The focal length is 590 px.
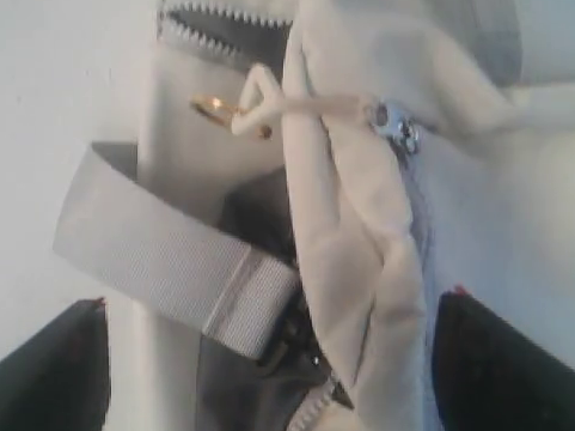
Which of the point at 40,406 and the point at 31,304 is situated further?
the point at 31,304

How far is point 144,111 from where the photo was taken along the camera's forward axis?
248 mm

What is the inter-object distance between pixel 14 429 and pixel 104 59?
196mm

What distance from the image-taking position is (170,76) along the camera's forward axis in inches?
9.64

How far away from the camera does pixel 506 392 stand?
0.093m

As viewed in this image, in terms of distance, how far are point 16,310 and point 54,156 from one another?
6.6cm

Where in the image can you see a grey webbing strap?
(167,262)

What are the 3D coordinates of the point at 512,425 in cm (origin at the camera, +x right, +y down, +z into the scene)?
(3.3, 3.1, 9.1)

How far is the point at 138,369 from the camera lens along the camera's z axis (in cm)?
25.0

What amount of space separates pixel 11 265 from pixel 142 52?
0.105 metres

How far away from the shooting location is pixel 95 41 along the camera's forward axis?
0.241m

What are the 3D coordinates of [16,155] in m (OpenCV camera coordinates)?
(-0.111, -0.025, 0.237)

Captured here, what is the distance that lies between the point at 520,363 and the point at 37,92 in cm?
21.2

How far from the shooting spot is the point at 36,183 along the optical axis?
0.241 metres

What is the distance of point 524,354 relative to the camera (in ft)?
0.311

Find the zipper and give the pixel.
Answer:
(297, 428)

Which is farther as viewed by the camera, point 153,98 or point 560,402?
point 153,98

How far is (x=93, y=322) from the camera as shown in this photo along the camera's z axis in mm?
105
